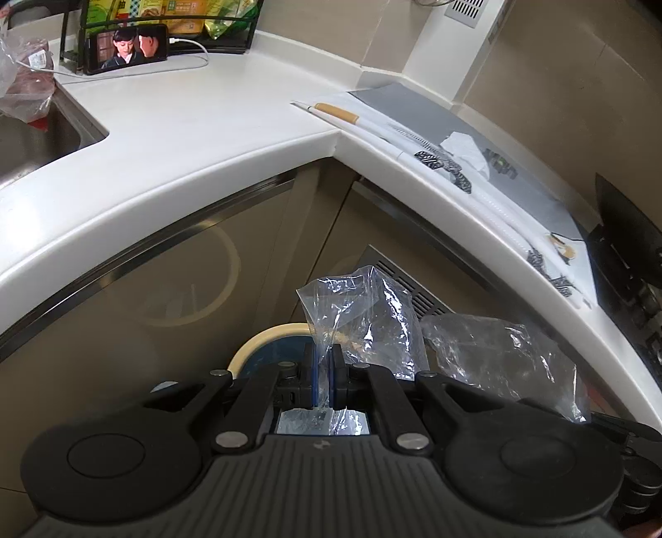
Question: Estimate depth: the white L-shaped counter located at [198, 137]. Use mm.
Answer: Roughly 256mm.

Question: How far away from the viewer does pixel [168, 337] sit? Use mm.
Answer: Pixel [168, 337] sits about 356mm away.

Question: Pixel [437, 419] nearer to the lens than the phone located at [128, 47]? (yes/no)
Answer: Yes

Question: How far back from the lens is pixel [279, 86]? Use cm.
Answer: Close to 42.6cm.

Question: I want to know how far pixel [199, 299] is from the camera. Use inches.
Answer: I'd say 14.4in.

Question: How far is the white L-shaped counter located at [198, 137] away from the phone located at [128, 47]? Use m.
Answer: Around 0.350m, point to point.

